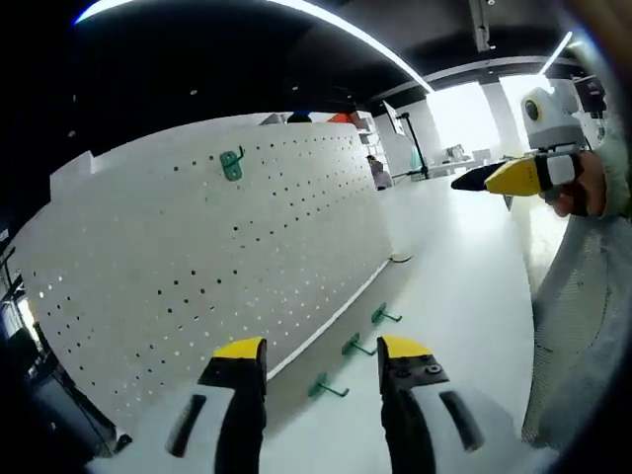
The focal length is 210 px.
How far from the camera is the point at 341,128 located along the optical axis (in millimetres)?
425

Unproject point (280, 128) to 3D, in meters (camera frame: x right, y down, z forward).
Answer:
(-0.066, -0.190, 0.312)

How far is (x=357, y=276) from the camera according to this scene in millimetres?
442

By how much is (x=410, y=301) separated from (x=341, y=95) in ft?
14.649

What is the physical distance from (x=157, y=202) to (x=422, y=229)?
71.7 centimetres

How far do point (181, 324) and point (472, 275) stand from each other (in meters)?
0.495

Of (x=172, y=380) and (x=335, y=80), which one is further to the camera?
(x=335, y=80)

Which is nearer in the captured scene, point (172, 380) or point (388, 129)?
point (172, 380)

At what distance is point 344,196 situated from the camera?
417mm

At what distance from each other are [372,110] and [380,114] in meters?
0.233

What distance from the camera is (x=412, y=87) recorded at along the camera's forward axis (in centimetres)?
391.0

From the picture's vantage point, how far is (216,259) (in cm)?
24.1

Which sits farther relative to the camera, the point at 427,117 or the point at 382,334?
the point at 427,117

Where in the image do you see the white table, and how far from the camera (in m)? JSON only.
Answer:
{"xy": [464, 286], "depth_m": 0.316}

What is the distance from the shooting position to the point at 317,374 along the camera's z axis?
0.865 ft

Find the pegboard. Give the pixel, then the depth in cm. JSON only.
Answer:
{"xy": [227, 267], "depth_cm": 25.1}

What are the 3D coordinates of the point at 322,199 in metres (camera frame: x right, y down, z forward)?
(0.004, -0.075, 0.374)

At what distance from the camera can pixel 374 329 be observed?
0.320 m

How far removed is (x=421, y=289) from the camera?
1.210ft
